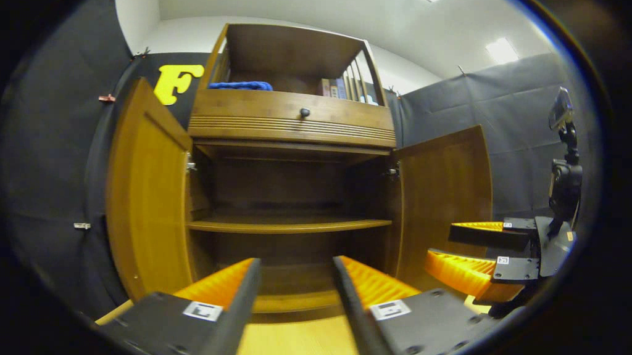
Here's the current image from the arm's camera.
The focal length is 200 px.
**Question:** Find a wooden shoe cabinet and give the pixel.
**Answer:** 290,126

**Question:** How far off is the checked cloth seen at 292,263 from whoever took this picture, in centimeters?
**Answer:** I don't see the checked cloth anywhere in the frame.

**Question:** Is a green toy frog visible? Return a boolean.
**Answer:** false

**Question:** At which pixel can you see the blue cloth, and how far away, in centimeters?
**Answer:** 240,85, 48.4 cm

